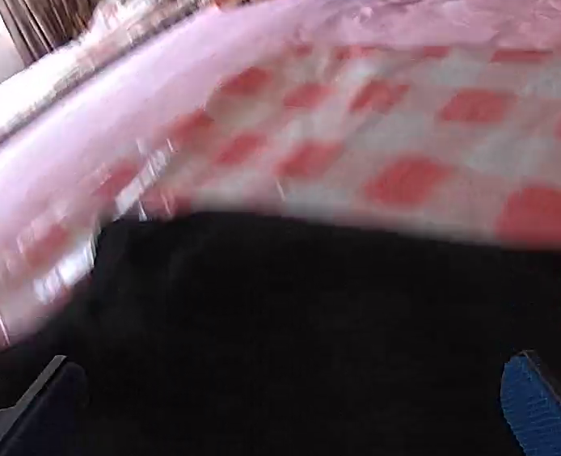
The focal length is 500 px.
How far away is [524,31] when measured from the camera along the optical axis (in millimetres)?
738

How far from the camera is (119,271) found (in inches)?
11.23

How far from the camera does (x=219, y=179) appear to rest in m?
0.49

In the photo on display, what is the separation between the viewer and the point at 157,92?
1.18m

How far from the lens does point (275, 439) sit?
19.0cm

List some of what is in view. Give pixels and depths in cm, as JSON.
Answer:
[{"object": "pants", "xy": [335, 412], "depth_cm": 18.9}]

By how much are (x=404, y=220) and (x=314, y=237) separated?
10.8 centimetres

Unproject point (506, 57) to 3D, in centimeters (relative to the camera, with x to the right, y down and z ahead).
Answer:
(22.7, -17.2, 44.9)

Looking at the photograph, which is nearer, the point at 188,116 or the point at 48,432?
the point at 48,432

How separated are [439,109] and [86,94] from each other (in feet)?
4.82

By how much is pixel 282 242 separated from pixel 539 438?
0.18 m

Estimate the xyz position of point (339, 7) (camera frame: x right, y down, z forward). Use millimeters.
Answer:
(151, -573, 1211)

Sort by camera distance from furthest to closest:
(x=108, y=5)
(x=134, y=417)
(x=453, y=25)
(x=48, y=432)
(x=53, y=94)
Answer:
(x=108, y=5) → (x=53, y=94) → (x=453, y=25) → (x=134, y=417) → (x=48, y=432)

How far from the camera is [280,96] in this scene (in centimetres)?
59.3

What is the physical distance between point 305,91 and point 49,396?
0.53m

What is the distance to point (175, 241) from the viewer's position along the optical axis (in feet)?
0.93

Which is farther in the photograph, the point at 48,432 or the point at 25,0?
the point at 25,0

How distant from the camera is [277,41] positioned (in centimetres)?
113.6
